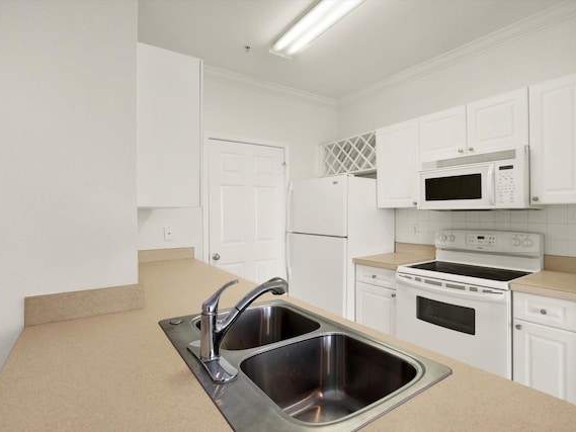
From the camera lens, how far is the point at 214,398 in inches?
24.1

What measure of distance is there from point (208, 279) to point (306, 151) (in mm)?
2238

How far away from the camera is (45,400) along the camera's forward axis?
603 millimetres

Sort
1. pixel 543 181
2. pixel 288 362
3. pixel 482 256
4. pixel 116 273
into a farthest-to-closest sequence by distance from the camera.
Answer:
pixel 482 256 > pixel 543 181 > pixel 116 273 > pixel 288 362

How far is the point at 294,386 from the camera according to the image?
2.86 ft

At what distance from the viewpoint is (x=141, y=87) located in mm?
1407

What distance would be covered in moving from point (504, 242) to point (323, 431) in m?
2.33

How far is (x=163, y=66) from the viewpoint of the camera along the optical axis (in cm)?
146

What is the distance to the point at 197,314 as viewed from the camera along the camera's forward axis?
3.70 feet

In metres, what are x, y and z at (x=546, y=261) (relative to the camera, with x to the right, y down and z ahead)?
(1.79, 0.32, 2.14)

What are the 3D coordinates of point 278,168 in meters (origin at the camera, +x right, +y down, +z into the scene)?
(-0.10, -0.52, 3.33)

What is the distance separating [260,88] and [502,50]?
2089mm

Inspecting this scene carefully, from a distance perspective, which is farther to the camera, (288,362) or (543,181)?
(543,181)

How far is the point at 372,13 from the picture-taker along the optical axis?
2.05 metres

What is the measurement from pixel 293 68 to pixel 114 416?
291 centimetres

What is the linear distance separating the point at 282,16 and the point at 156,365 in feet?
7.15

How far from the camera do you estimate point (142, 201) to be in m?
1.45

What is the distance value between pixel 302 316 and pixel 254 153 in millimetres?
2310

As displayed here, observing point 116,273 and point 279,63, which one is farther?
point 279,63

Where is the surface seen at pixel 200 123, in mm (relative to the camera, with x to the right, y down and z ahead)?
(-450, -475, 1575)

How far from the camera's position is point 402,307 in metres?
2.32

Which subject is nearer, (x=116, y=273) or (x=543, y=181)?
(x=116, y=273)

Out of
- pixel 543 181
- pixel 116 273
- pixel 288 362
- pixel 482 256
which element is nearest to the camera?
pixel 288 362
